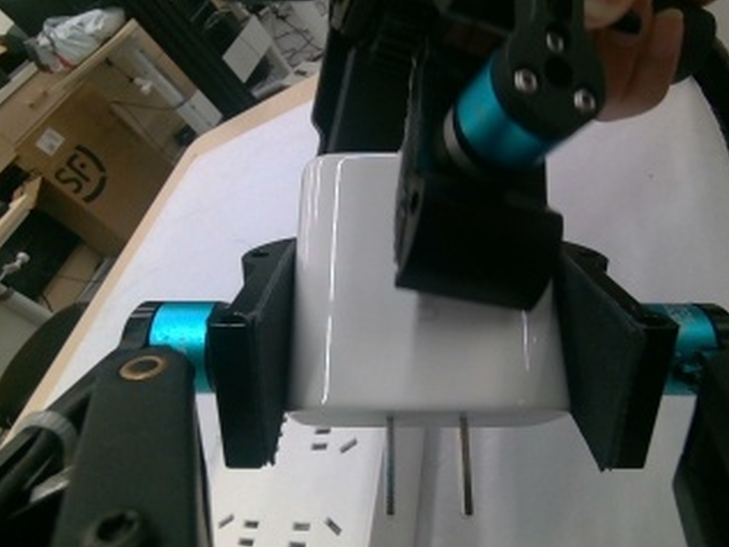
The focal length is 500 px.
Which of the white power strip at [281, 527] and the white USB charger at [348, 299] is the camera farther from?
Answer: The white power strip
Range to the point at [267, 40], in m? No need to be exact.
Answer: 2.49 meters
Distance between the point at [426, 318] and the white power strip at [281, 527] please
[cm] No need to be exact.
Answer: 14 centimeters
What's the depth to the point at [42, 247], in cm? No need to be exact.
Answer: 241 centimeters
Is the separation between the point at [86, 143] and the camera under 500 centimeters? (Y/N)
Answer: Y
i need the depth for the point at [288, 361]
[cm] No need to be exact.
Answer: 9 centimeters
